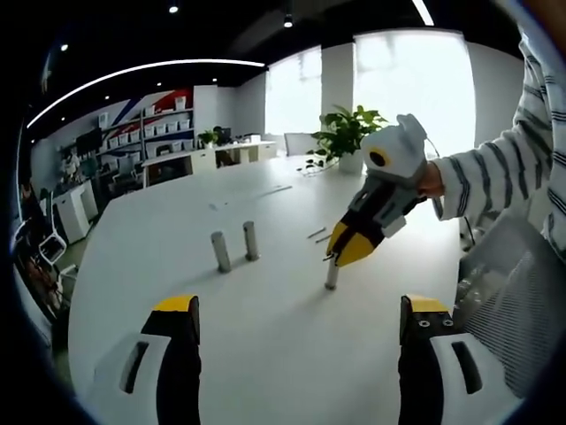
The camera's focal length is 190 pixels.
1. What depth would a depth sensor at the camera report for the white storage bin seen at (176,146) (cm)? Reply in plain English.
In this image, the depth of the white storage bin seen at (176,146) is roughly 389.6 centimetres.
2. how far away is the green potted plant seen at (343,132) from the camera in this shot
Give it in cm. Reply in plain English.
By my estimate, the green potted plant seen at (343,132) is 84.1 centimetres from the camera.
